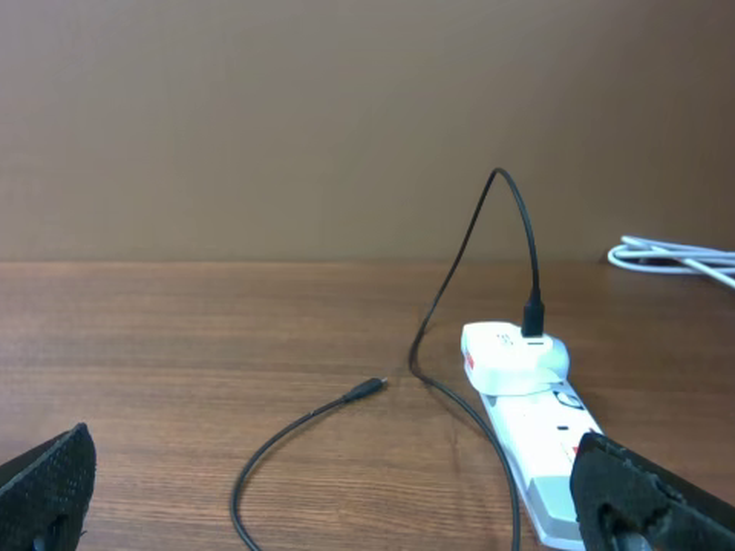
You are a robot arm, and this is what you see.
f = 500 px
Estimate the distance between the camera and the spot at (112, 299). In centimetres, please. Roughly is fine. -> 53 cm
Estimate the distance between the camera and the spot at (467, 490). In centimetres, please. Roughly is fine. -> 32 cm
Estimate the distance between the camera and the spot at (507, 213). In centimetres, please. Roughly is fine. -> 61 cm
